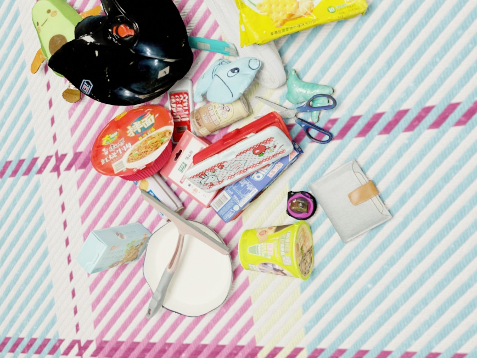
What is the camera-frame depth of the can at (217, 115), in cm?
101.3
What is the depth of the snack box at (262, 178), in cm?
99.4
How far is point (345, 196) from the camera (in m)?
0.92
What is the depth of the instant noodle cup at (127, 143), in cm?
104.6
